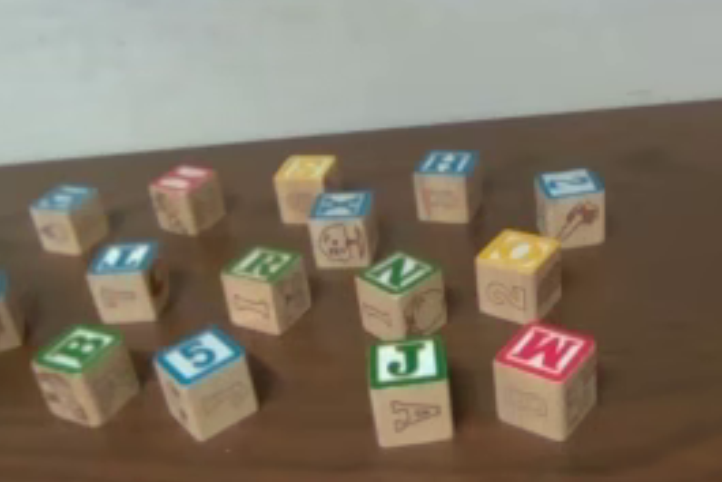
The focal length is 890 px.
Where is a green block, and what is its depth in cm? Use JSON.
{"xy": [407, 363], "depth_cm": 34.0}
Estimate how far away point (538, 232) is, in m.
0.47
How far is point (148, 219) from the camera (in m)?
0.54
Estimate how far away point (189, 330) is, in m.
0.43
